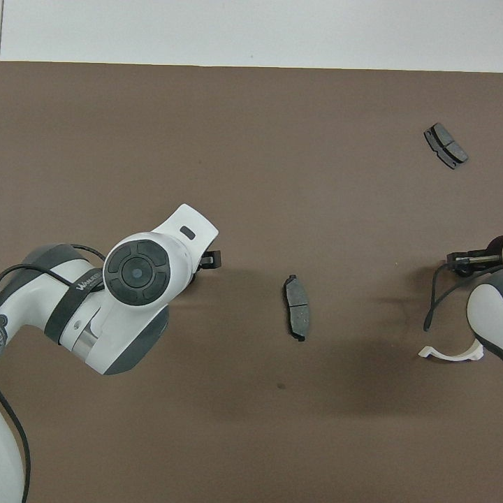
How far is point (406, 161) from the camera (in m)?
0.898
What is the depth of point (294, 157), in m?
0.901
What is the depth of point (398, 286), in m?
0.874
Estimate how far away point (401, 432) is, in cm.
84.3
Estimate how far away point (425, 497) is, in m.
0.825
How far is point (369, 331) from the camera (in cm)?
86.2
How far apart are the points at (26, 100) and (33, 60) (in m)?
0.081
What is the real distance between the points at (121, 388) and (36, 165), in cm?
43.9
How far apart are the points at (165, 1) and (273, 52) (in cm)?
24.2
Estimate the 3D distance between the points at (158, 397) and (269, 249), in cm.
33.2
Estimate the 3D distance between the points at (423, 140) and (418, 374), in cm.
43.4
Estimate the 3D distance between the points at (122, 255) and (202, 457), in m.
0.485
